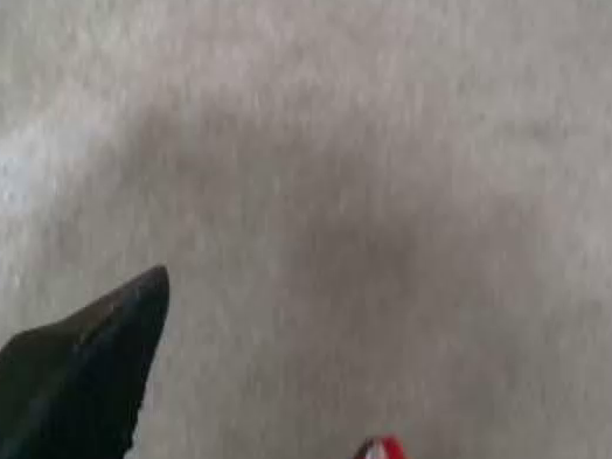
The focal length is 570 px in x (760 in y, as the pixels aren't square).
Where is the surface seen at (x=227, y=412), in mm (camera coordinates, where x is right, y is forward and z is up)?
(-45, 335, -80)

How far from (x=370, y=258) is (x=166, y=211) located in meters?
0.149

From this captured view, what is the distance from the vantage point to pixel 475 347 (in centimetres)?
32.5

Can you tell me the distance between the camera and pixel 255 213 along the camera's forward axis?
400 millimetres

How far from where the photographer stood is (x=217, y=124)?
446 millimetres

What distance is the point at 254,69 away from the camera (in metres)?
0.470

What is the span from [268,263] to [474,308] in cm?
13.5

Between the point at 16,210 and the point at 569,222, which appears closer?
the point at 569,222

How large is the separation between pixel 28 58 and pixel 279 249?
296mm

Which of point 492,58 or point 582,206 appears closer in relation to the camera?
point 582,206

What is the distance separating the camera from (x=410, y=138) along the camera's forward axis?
1.321 ft

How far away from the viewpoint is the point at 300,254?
0.378m

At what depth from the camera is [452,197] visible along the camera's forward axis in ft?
1.223

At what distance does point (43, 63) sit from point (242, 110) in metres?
0.197

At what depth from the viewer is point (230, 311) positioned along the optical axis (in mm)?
367

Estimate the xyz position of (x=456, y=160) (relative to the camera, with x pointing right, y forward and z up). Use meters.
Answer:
(0.103, 0.386, 0.036)

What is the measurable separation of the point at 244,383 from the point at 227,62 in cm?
22.0

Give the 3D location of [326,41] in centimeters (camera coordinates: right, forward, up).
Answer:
(1.7, 46.9, 11.3)

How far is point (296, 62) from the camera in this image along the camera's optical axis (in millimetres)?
463

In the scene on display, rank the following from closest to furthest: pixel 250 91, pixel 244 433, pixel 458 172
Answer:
pixel 244 433
pixel 458 172
pixel 250 91

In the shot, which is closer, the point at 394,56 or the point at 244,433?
the point at 244,433

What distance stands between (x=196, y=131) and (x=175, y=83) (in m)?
0.049

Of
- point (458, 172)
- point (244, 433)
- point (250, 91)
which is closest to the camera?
point (244, 433)
